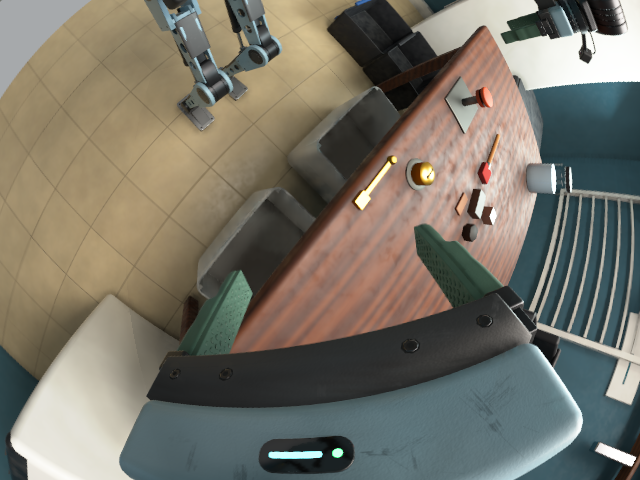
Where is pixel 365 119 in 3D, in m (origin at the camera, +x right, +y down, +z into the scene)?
(0.252, -0.667, 1.247)

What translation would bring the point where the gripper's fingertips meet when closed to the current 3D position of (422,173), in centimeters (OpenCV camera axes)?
(19.2, -14.2, 28.6)

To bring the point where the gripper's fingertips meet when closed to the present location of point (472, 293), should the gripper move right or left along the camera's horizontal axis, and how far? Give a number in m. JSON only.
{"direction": "right", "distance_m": 0.051}

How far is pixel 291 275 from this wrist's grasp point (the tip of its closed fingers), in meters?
0.24

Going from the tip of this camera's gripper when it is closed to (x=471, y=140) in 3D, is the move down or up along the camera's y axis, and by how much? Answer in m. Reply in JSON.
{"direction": "up", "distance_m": 0.293}

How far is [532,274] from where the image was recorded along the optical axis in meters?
1.40

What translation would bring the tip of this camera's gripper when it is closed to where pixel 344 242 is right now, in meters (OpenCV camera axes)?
(0.036, -0.010, 0.267)

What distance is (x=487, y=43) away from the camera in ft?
2.01

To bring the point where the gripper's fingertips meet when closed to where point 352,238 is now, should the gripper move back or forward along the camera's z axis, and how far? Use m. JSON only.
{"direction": "forward", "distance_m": 0.274}

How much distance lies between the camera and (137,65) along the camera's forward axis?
76.9 cm

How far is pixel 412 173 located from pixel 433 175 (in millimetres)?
44

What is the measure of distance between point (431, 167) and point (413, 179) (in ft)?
0.15

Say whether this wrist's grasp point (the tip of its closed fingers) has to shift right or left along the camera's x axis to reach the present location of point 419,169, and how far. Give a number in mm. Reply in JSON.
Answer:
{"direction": "right", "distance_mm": 187}

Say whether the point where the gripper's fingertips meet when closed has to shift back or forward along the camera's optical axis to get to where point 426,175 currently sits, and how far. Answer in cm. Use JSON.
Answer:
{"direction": "forward", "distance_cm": 28.8}

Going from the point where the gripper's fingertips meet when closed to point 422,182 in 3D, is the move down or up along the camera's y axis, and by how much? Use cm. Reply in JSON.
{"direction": "up", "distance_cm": 12.6}

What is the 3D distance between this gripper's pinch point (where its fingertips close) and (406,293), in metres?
0.42

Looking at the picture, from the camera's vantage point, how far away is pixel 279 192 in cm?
93.0

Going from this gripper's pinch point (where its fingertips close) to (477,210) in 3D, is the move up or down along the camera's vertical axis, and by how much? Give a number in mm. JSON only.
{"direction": "up", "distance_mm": 92}

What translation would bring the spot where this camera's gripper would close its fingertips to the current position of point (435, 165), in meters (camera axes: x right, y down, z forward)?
(0.256, -0.183, 0.350)

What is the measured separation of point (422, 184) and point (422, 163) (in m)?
0.04
